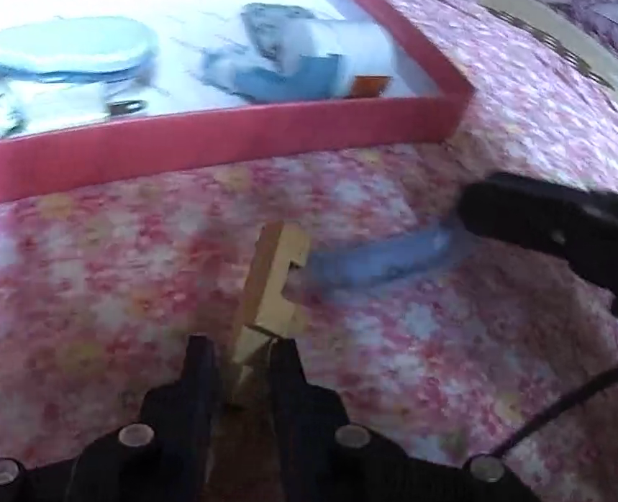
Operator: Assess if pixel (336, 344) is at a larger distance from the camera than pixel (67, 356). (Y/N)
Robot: Y.
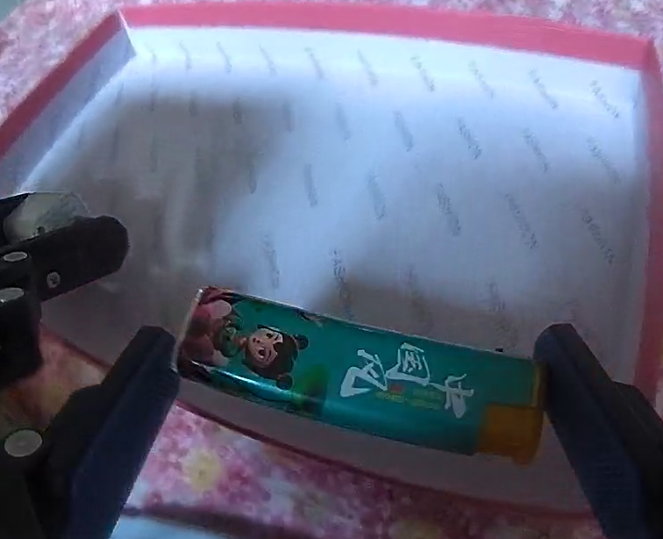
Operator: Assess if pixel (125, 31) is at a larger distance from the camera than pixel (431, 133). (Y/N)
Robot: Y.
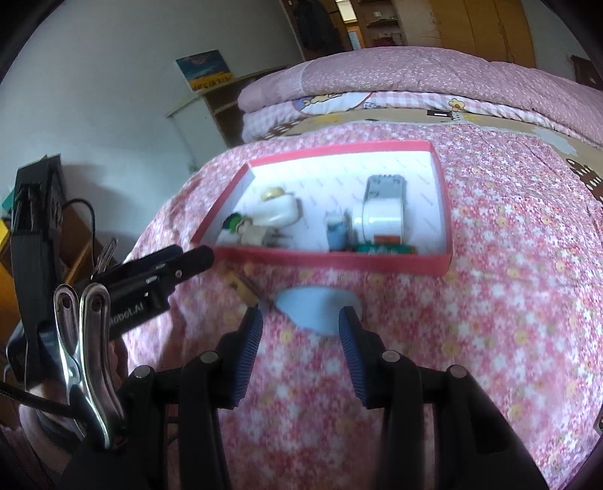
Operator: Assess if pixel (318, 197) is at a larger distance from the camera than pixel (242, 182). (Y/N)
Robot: N.
